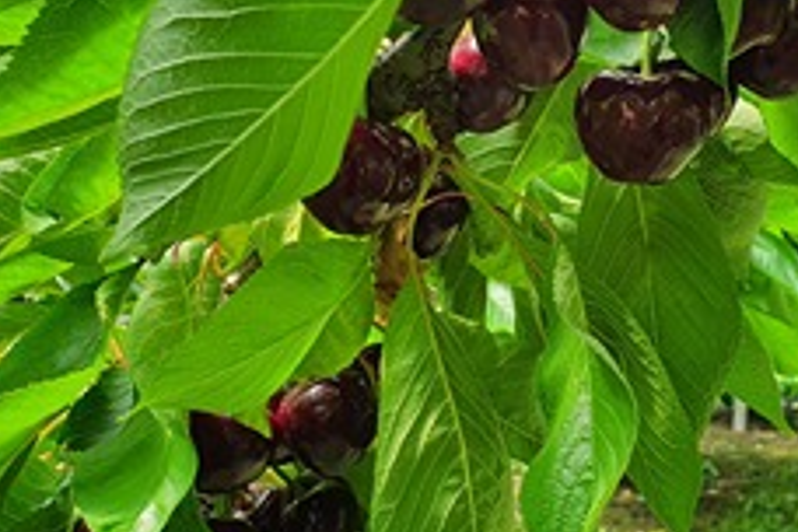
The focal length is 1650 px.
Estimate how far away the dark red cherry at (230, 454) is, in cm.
56.1
